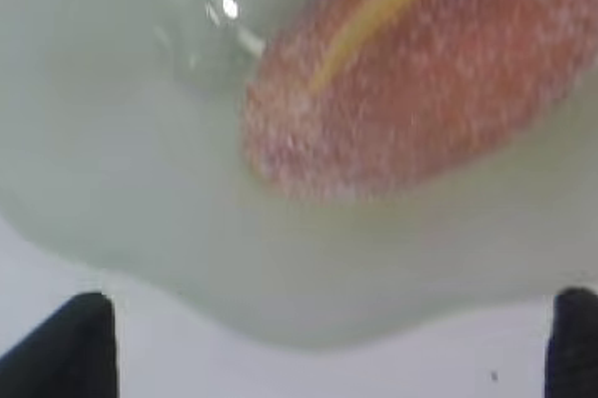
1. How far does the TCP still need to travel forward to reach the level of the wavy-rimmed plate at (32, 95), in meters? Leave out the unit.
0.128
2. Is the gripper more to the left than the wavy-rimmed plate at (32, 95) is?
No.
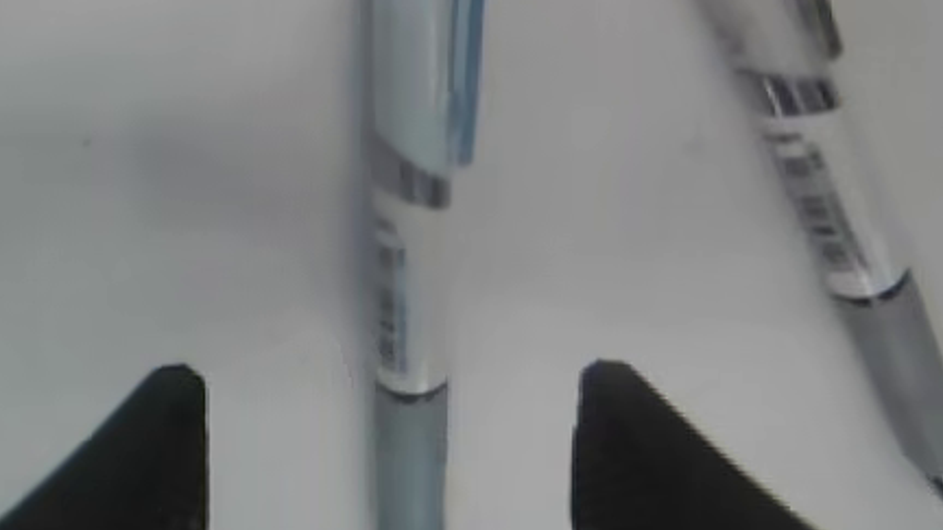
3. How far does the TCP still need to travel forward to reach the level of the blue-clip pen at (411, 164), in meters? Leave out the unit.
0.039
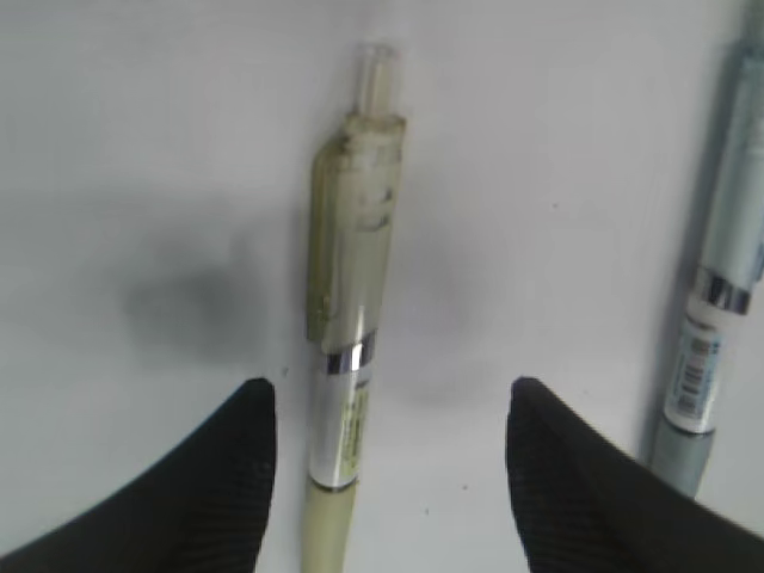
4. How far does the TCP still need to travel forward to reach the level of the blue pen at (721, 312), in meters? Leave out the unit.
0.010
